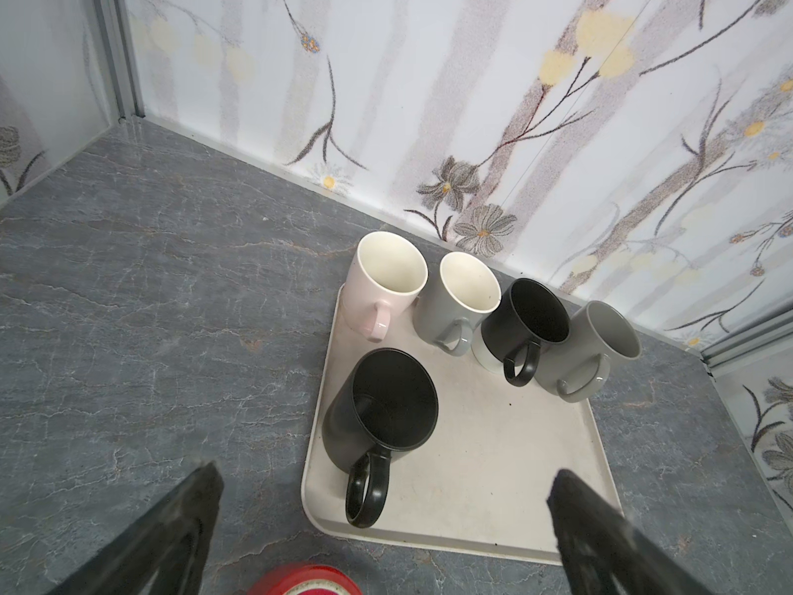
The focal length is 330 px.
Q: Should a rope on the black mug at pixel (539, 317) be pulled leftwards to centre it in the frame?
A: yes
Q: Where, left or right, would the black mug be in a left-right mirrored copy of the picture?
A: left
